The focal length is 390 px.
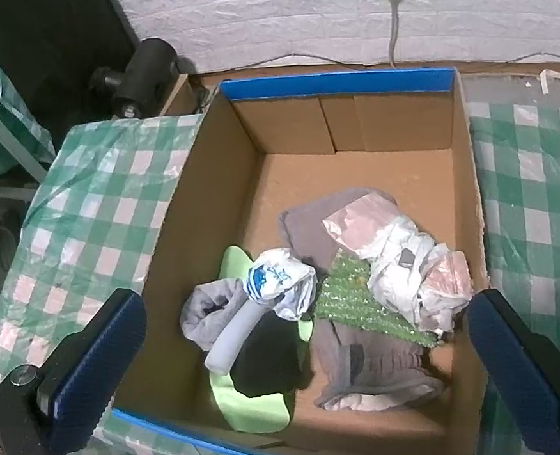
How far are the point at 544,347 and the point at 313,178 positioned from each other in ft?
1.143

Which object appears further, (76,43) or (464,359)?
(76,43)

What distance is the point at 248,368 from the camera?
296 millimetres

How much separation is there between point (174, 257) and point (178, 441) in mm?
169

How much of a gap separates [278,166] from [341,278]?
0.177 metres

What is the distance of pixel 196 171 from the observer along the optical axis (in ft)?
1.100

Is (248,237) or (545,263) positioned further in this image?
(248,237)

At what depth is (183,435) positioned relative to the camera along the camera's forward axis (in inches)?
8.38

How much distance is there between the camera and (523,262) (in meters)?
0.300

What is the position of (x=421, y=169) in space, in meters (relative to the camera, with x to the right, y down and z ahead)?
(0.143, -0.056, 0.376)

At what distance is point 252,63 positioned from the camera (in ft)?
3.350

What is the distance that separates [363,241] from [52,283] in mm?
393

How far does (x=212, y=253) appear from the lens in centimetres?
36.2

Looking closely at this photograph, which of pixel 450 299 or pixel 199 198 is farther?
pixel 199 198

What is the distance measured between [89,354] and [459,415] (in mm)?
240

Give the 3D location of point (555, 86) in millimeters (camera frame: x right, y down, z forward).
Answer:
(724, -349, 796)

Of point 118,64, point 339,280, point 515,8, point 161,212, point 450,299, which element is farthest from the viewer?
point 118,64

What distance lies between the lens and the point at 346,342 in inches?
10.98

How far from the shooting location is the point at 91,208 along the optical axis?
1.581ft

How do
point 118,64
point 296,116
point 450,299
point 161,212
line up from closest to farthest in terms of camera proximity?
point 450,299, point 296,116, point 161,212, point 118,64

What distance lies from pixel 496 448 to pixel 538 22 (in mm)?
927

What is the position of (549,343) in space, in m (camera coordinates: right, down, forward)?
(0.063, 0.030, 0.075)

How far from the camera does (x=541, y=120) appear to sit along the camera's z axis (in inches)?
13.82
